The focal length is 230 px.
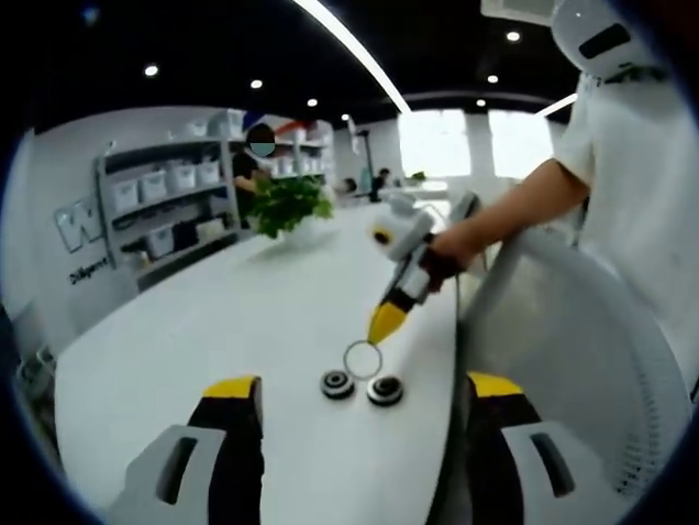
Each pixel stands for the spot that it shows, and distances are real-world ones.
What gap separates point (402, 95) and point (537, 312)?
189.27 inches

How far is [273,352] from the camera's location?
1.184 ft

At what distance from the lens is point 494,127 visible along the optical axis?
3.671m

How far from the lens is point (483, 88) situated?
2.900m

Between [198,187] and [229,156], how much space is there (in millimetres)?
517

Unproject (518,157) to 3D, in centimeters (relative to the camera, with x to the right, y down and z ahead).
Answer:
(353.6, -225.7, 364.5)

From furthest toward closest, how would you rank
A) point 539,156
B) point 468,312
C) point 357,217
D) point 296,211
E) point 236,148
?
1. point 539,156
2. point 236,148
3. point 357,217
4. point 296,211
5. point 468,312

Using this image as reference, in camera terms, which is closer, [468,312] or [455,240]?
[455,240]

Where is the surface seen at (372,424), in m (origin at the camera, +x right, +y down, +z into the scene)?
(0.024, 0.182, 0.218)

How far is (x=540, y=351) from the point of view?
6.57 inches

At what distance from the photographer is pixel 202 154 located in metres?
2.194

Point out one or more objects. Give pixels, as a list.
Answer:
- ring (362,342)

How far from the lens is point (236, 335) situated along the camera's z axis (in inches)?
16.52

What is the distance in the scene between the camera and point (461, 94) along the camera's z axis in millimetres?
3228

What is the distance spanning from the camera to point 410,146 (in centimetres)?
456.8

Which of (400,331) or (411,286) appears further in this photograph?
(400,331)

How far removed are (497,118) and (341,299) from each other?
17.778 ft

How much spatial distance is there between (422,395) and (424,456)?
84mm
